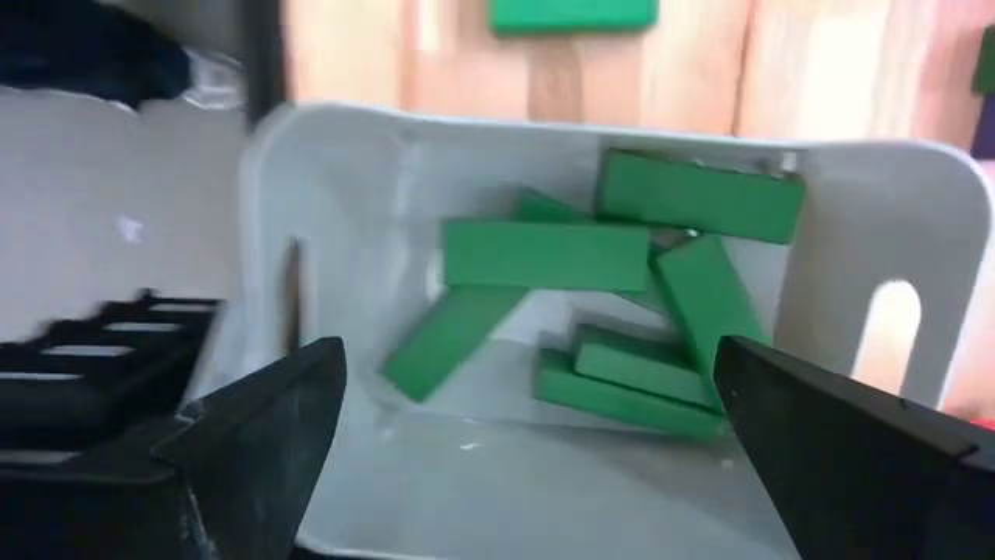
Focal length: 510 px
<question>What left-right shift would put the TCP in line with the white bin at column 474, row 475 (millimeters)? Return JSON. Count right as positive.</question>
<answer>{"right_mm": -18}</answer>
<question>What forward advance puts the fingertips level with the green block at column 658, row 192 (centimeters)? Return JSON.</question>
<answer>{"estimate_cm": 9.3}</answer>
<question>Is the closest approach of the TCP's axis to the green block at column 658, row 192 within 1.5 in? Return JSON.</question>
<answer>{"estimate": false}</answer>
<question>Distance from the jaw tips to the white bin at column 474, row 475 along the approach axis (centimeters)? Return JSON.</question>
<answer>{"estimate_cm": 5.7}</answer>
